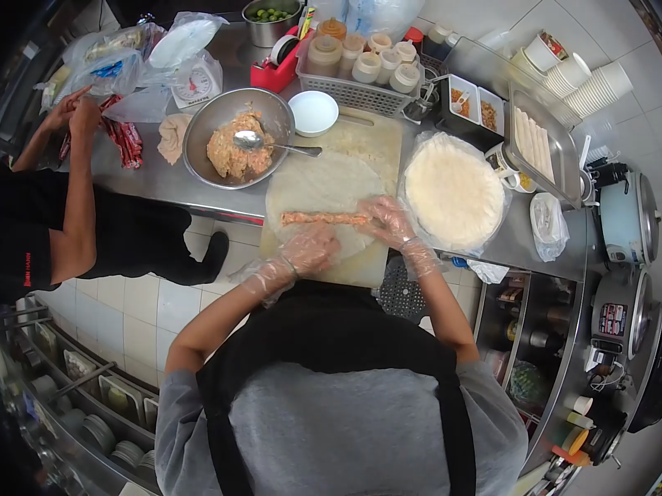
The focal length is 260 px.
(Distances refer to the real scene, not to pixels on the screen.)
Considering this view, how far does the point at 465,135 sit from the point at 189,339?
732 millimetres

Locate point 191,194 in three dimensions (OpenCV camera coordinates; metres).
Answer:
(-0.310, -0.119, 0.493)

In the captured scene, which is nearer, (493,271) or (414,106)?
(414,106)

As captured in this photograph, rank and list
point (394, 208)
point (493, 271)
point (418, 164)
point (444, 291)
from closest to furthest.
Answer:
point (444, 291), point (394, 208), point (418, 164), point (493, 271)

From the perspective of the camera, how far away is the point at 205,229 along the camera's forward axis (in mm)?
1291

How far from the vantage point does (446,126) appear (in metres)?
0.55

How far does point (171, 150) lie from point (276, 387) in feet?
1.80

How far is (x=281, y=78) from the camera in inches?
18.81

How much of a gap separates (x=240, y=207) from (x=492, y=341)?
1611 mm

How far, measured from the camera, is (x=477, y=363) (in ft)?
0.92

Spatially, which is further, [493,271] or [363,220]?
[493,271]

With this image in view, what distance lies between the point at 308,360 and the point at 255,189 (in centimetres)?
37.7

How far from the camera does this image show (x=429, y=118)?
1.830 ft

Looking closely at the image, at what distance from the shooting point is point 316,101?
0.46 m

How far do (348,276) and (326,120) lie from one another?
1.048ft

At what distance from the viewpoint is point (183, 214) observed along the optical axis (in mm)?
796

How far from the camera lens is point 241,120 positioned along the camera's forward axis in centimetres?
46.7

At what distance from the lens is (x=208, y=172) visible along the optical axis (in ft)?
1.52

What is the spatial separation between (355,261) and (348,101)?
35.6 centimetres

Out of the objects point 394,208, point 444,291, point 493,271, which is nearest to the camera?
point 444,291

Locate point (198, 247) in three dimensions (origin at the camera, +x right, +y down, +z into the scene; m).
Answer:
(-0.706, -0.006, 1.218)

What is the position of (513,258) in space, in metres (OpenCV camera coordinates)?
(0.493, 0.027, 0.562)

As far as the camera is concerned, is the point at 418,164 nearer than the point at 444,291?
No
